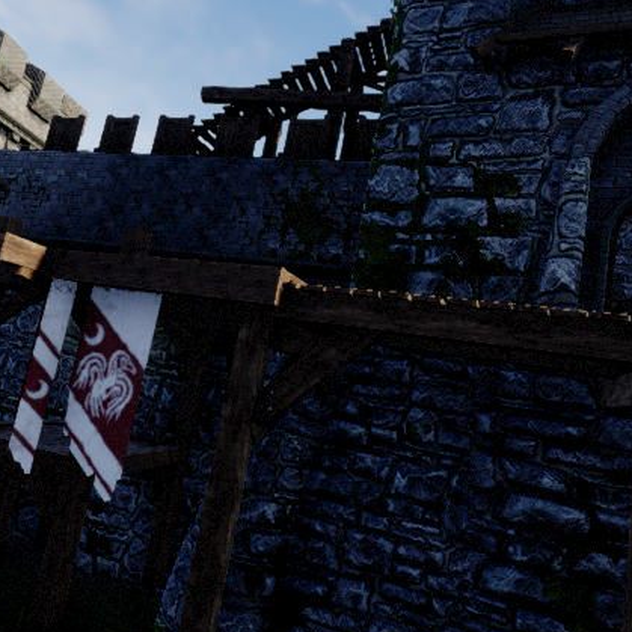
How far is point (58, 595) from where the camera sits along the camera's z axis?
7.84m

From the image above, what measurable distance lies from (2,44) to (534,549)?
81.2 feet

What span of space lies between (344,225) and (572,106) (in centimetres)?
489

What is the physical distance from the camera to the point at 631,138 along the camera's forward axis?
7.82 metres

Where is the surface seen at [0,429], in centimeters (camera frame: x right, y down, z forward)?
(-630, 226, 978)

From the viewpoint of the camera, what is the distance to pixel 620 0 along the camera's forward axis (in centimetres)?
743

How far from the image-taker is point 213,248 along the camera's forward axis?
459 inches

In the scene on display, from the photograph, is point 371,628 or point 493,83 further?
point 493,83

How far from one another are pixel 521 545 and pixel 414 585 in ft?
4.76

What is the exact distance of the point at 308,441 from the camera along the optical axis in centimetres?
713

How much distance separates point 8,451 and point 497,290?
863 cm

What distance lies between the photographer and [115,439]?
6.26m

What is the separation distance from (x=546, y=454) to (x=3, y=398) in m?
13.4

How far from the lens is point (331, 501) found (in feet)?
22.7

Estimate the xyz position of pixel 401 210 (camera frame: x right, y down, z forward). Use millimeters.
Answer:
(1468, -1801, 8175)

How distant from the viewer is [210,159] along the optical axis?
12.1m

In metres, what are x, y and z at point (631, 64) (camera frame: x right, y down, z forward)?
(4.82, -3.85, 7.26)

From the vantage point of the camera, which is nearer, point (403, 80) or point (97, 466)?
point (97, 466)

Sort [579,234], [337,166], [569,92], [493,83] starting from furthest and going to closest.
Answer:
1. [337,166]
2. [493,83]
3. [569,92]
4. [579,234]

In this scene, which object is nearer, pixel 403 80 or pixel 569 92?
pixel 569 92

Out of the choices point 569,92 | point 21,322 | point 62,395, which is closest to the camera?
point 569,92

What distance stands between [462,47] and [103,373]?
788 cm

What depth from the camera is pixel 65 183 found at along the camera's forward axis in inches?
526
